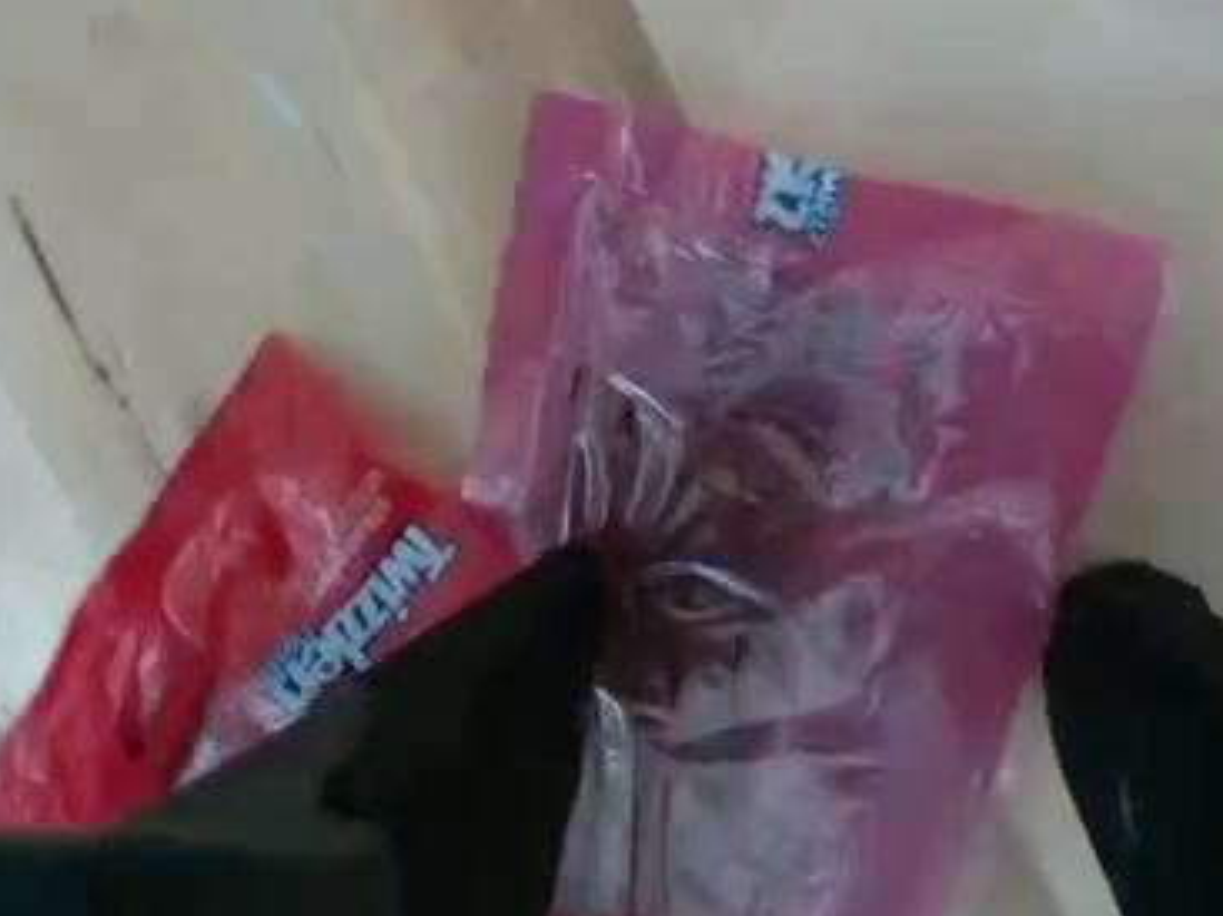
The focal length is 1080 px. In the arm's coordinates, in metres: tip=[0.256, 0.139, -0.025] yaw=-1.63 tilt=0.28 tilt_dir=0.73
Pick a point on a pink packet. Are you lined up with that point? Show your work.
Pink packet: pixel (810, 442)
Going straight down, the gripper lands at: (824, 592)
Offset right in the picture ≈ -0.001 m
Offset up in the picture ≈ 0.018 m
Picture right, in the arm's axes = (cos(yaw), sin(yaw)) = (cos(-1.63), sin(-1.63)) = (-0.059, -0.998)
Picture up, in the arm's axes = (-sin(yaw), cos(yaw)) = (0.998, -0.059)
Move = offset right · picture right + offset up · picture up = -0.001 · (-0.059, -0.998) + 0.018 · (0.998, -0.059) = (0.018, 0.000) m
Target = tip + move = (0.256, 0.139) + (0.018, 0.000) = (0.274, 0.139) m
Distance to move = √(0.018² + 0.000²) = 0.018 m
Lined up (within 0.02 m)? 0.018 < 0.02, so yes
